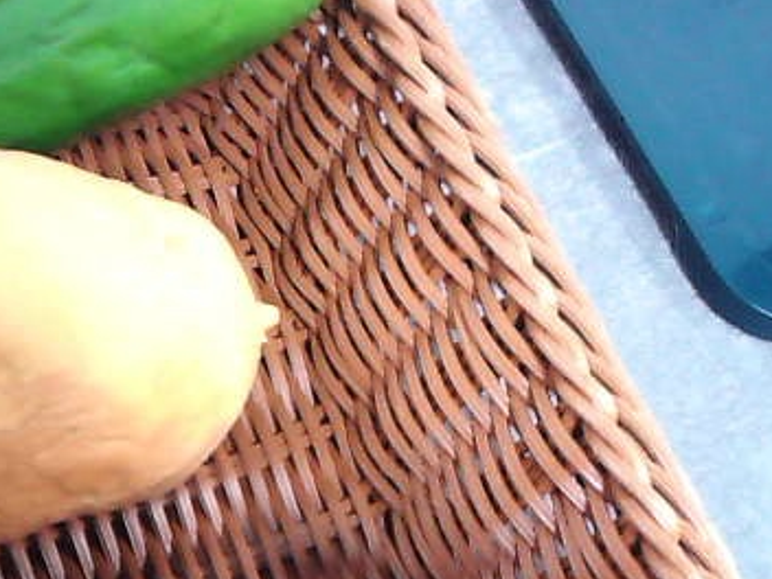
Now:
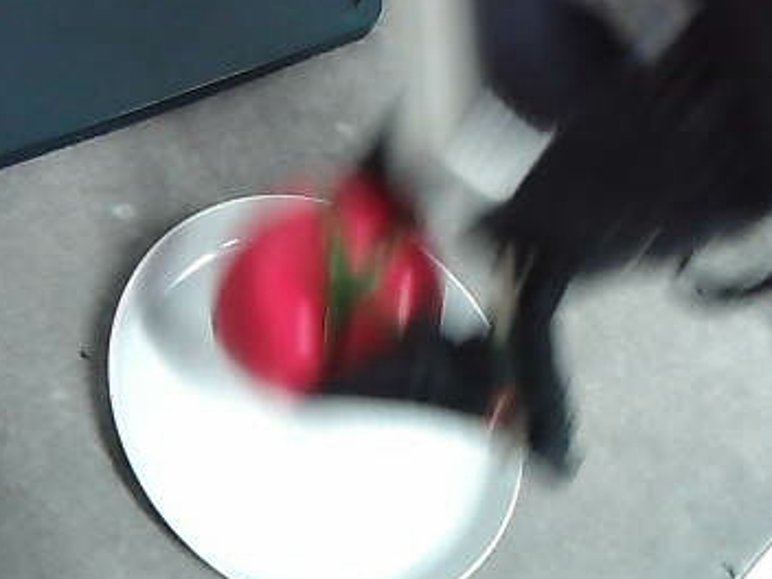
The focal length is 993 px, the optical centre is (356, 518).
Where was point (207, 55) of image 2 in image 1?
out of view
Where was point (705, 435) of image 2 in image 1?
out of view
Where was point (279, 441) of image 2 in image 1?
out of view
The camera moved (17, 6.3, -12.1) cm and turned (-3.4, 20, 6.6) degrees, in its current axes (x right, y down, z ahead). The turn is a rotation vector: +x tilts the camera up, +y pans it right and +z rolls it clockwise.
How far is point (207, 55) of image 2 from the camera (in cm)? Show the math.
In image 1: out of view, so can't triangulate
Depth ≈ 44.8 cm
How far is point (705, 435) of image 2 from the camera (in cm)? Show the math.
In image 1: out of view, so can't triangulate
Depth ≈ 52.7 cm
